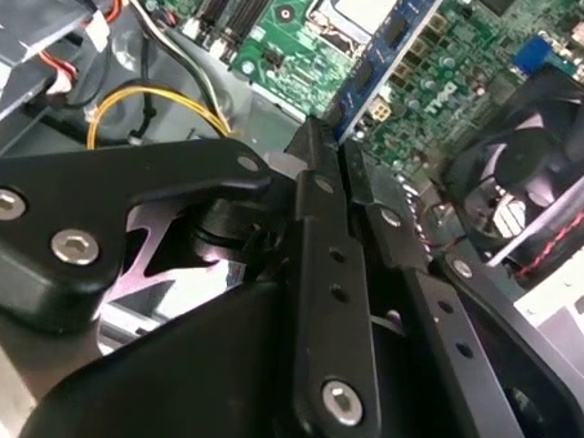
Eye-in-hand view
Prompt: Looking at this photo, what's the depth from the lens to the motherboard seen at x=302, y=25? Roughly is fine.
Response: Roughly 32cm

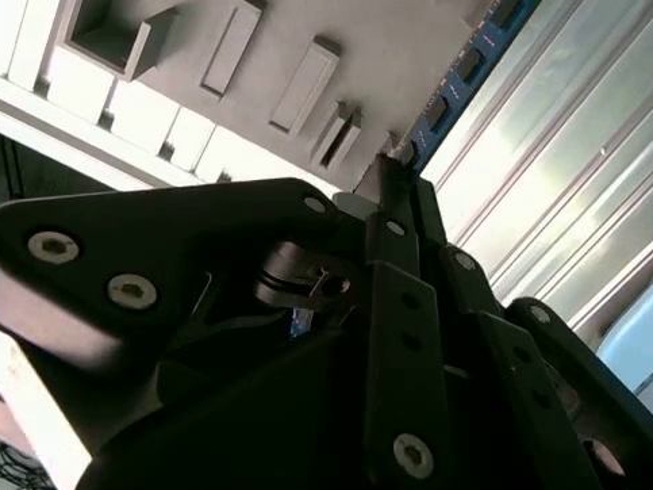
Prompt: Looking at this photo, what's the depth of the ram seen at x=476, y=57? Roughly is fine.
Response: Roughly 15cm

